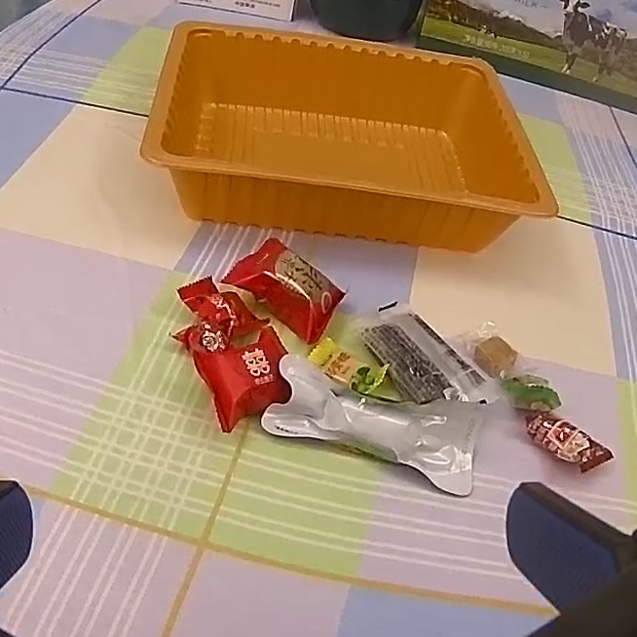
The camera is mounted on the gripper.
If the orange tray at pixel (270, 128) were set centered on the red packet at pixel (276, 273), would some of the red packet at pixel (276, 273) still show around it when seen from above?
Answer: No.
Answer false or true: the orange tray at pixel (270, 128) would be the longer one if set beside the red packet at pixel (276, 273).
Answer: True.
